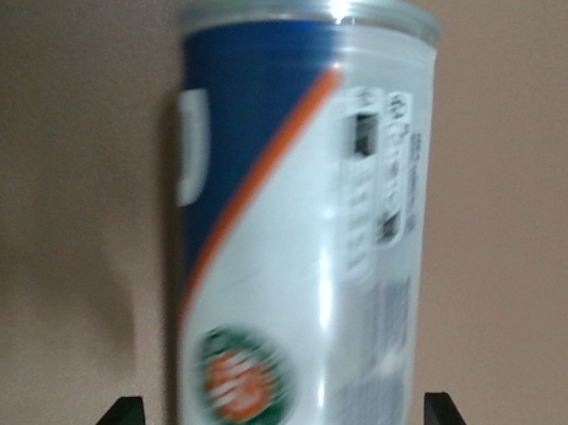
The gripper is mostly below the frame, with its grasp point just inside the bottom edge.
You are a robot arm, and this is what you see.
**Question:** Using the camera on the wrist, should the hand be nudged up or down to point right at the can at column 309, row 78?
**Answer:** Up in the wrist-cam view.

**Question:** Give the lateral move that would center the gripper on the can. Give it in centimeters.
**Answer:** Should be 0.9 cm to the right.

